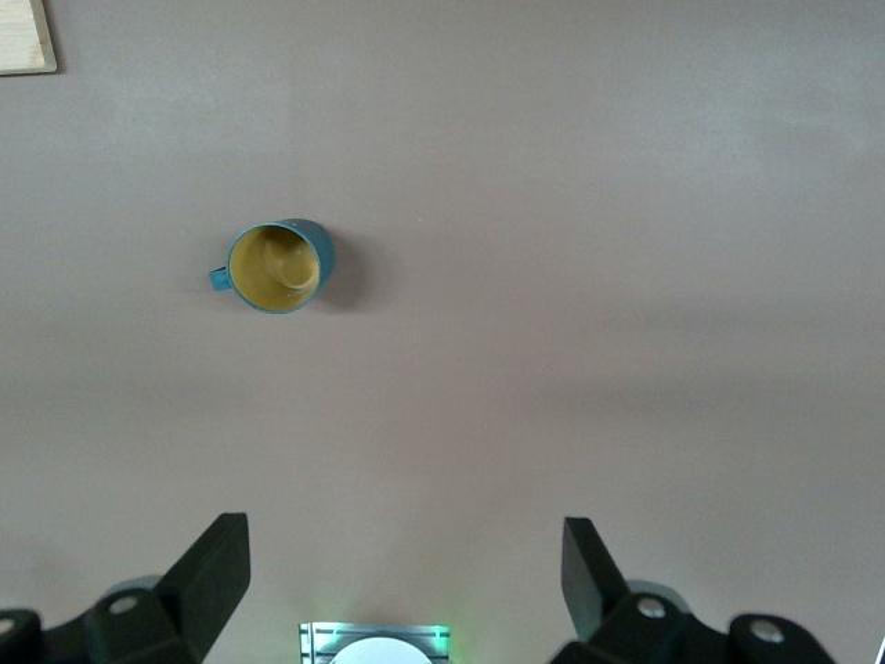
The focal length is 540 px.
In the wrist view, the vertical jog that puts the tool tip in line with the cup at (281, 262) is 0.089 metres up.
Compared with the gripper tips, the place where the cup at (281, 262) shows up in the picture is higher.
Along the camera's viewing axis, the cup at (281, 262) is 0.560 metres out.
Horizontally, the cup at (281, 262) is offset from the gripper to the left.
